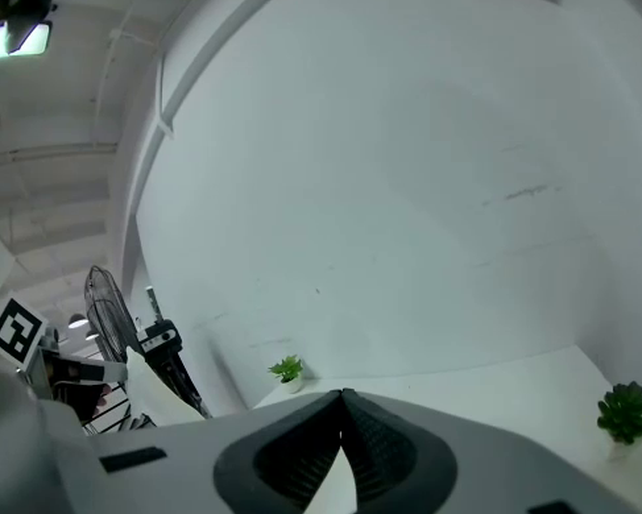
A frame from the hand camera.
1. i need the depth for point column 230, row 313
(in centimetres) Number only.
70.5
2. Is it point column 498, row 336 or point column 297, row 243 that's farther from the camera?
point column 297, row 243
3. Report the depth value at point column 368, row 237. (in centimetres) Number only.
39.1
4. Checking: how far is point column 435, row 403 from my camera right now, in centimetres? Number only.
24.9
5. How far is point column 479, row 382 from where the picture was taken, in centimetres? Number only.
24.2
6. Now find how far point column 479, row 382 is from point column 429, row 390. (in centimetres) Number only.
9.6
